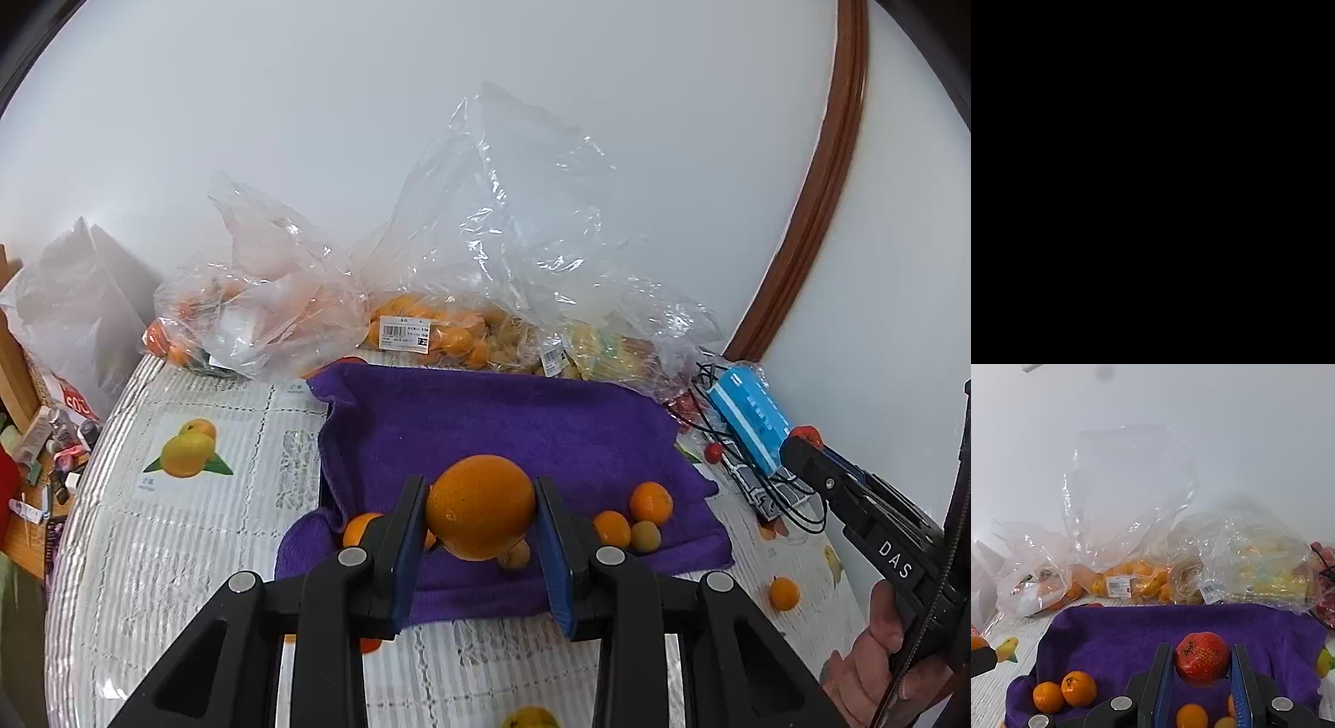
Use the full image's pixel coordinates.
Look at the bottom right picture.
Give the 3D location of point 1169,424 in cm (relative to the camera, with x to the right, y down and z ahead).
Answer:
(2.2, -21.4, 44.8)

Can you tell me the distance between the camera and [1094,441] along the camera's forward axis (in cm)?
33.9

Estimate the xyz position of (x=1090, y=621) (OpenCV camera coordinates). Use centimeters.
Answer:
(-10.0, 11.5, 41.0)

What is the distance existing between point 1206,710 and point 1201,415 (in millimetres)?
438

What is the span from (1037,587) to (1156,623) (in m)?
0.235

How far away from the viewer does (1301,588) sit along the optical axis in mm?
297

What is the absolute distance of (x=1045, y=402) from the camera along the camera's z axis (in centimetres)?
48.0

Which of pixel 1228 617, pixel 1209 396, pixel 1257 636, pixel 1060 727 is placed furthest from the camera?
pixel 1209 396

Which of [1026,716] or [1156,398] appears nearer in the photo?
[1026,716]

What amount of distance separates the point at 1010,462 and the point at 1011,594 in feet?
0.997

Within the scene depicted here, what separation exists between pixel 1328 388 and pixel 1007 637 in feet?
2.360

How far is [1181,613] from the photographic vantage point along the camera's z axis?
1.219ft

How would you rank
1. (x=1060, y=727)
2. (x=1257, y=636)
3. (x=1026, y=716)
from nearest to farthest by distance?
(x=1060, y=727) → (x=1026, y=716) → (x=1257, y=636)

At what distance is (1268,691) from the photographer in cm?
7.8

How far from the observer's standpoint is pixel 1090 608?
41.4cm

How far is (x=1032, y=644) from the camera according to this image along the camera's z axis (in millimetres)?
418

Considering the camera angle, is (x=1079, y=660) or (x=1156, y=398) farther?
(x=1156, y=398)

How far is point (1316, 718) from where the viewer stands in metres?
0.058

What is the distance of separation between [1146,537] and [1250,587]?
0.511ft

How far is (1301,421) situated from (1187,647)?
0.440 meters

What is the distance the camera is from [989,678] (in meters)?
0.356

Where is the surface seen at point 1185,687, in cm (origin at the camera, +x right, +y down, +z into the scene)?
(3.3, 16.2, 28.3)

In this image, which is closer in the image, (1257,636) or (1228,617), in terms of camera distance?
(1257,636)
